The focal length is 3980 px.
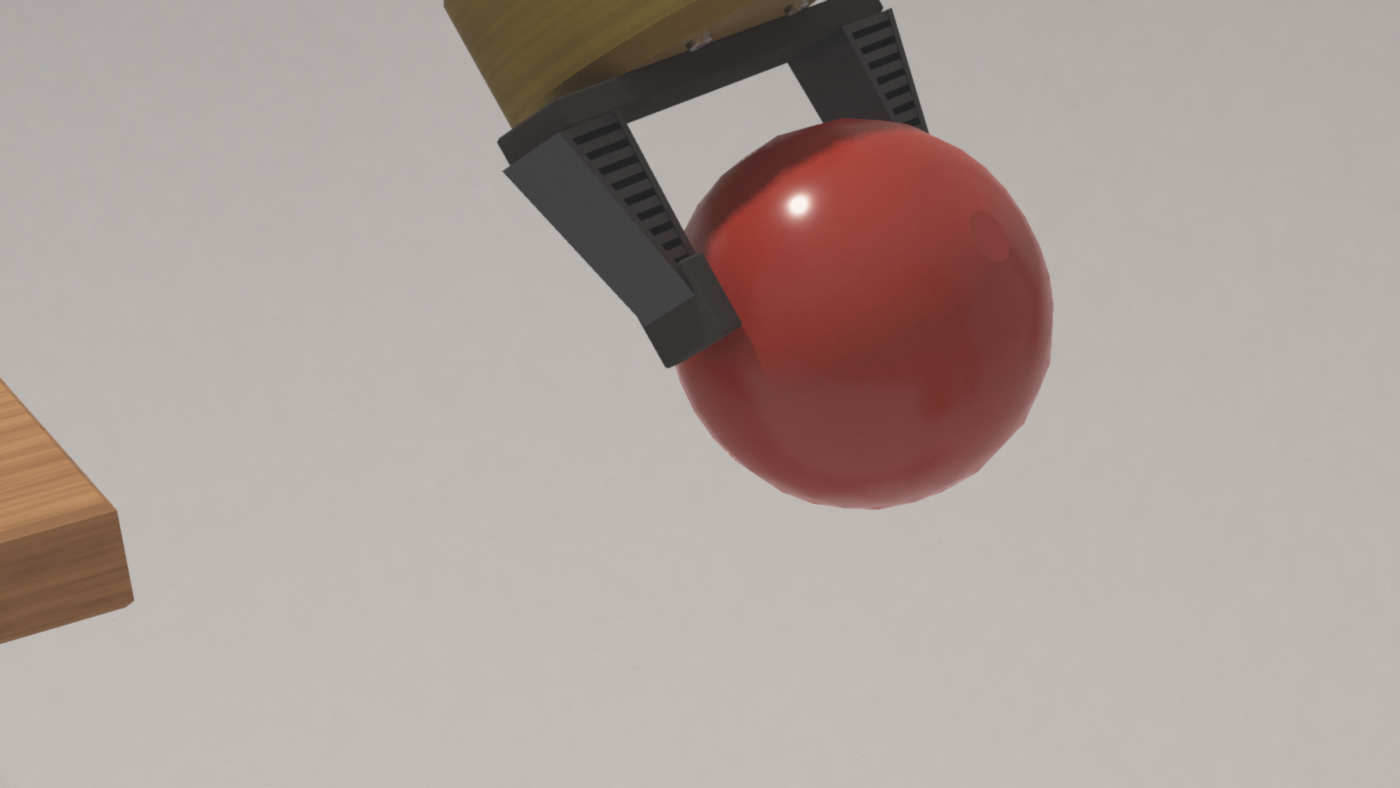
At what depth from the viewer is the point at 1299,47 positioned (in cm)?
304.1

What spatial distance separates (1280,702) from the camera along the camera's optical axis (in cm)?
206.9

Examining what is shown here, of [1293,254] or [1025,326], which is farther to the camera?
[1293,254]

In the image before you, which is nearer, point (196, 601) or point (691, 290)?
point (691, 290)

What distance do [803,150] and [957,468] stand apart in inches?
2.61

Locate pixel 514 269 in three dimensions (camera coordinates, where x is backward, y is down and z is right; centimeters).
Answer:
(-279.7, -8.8, -13.1)

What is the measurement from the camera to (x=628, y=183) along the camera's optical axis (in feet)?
2.409

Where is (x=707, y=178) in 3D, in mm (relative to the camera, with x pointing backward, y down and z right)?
(-2925, -159, 6)

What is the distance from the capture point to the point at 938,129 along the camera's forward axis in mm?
2965

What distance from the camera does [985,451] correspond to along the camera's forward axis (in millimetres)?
749

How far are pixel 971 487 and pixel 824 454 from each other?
163.3 centimetres

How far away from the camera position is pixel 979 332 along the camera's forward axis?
2.406 ft

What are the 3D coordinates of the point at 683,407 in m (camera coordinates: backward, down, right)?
(-2.529, 0.009, -0.010)

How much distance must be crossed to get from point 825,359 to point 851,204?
2.9cm

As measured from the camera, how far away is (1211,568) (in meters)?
2.225

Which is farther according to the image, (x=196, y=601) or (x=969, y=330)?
(x=196, y=601)

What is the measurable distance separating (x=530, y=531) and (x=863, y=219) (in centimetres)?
166.0

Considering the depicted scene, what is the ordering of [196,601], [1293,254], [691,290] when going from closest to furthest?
[691,290]
[196,601]
[1293,254]

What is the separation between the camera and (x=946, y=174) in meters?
0.743

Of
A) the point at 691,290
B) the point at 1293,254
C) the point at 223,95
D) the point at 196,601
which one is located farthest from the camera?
the point at 223,95

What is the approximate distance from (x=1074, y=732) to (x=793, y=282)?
53.66 inches

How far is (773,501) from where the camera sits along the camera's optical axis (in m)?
2.379

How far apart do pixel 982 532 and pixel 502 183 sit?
2.533 feet
